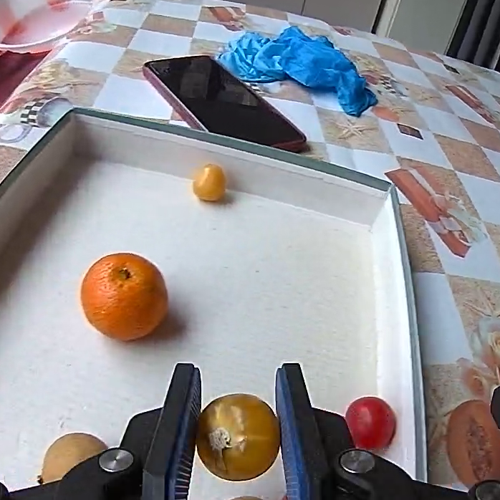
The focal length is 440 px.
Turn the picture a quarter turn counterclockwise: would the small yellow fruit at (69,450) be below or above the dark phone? below
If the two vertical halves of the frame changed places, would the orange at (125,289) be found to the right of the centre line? yes
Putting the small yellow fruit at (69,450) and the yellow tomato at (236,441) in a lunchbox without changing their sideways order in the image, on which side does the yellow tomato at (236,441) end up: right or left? right
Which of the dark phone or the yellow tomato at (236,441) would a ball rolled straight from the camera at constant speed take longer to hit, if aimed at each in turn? the dark phone
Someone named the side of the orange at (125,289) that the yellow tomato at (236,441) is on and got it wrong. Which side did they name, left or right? left
